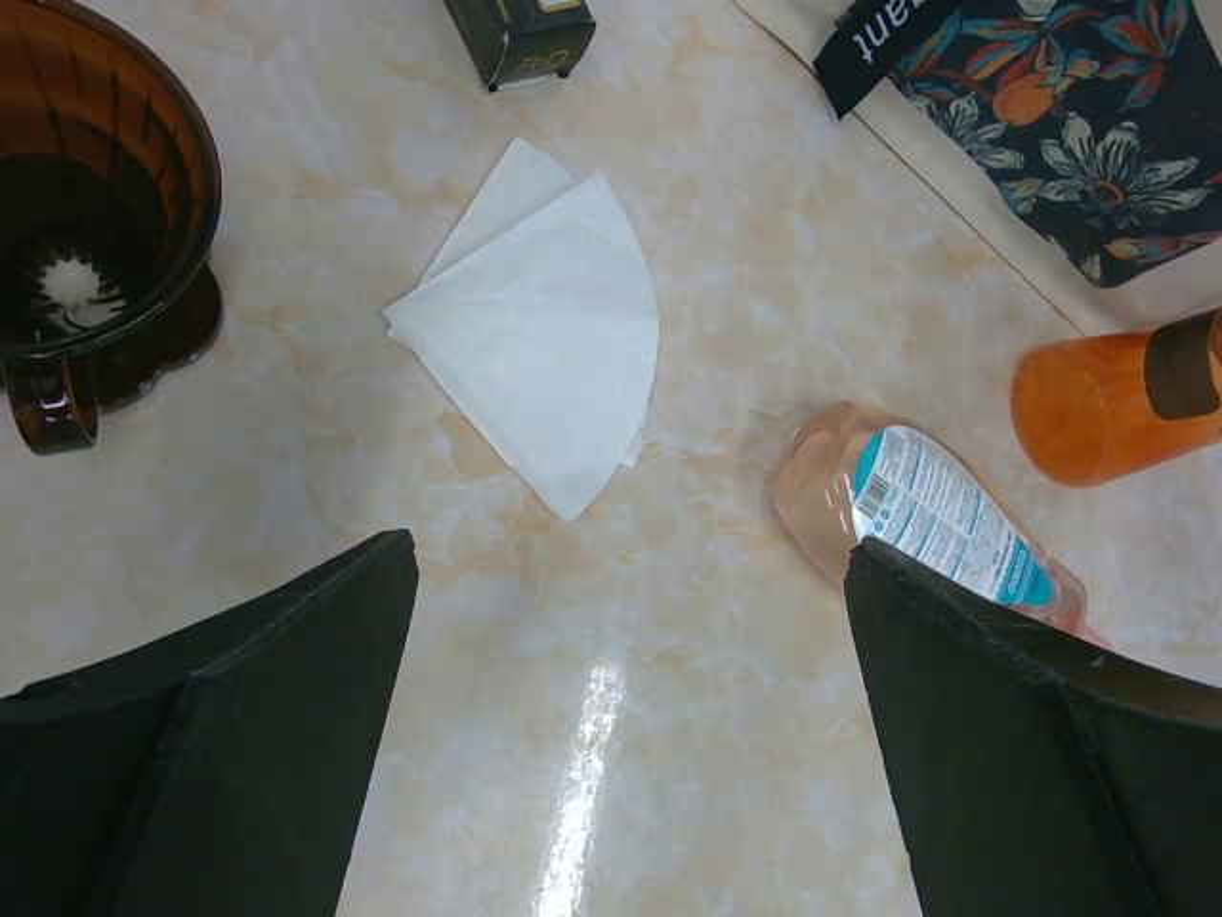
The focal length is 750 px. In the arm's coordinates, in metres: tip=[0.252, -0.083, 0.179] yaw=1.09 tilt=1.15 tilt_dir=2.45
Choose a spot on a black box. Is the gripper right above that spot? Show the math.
Black box: at (520, 39)
Going straight down, the gripper lands at: (452, 595)
Gap right in the image ≈ 0.005 m
Gap up in the image ≈ 0.224 m
Image right, in the arm's axes = (cos(yaw), sin(yaw)) = (cos(1.09), sin(1.09)) = (0.462, 0.887)
Image up, in the arm's axes = (-sin(yaw), cos(yaw)) = (-0.887, 0.462)
Move = gap right × image right + gap up × image up = 0.005 × (0.462, 0.887) + 0.224 × (-0.887, 0.462) = (-0.196, 0.108) m
New position = tip + move = (0.252, -0.083) + (-0.196, 0.108) = (0.056, 0.025) m
Length of the move = √((-0.196)² + 0.108²) = 0.224 m
Lined up (within 0.02 m)? 0.224 ≥ 0.02, so no
